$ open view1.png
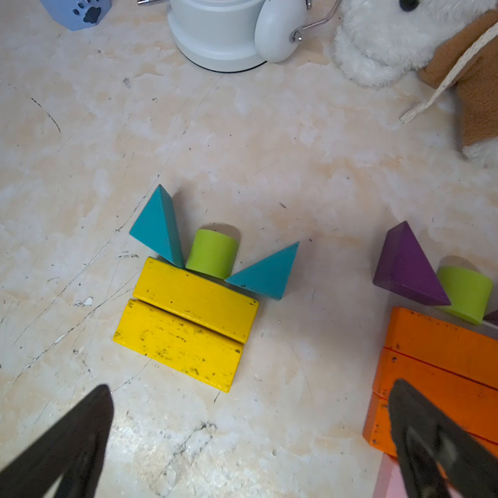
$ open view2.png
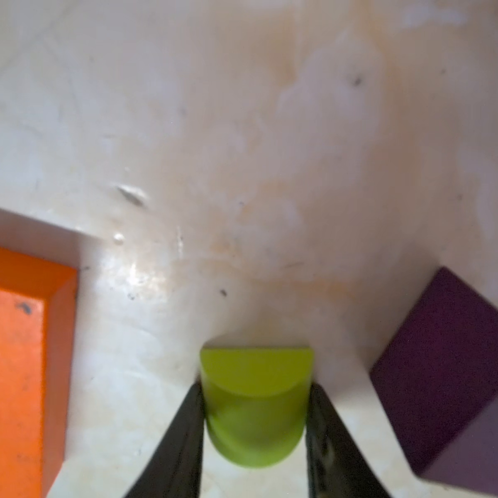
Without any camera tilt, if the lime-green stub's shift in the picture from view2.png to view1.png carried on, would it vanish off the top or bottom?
Top
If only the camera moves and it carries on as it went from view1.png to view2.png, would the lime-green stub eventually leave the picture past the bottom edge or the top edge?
The bottom edge
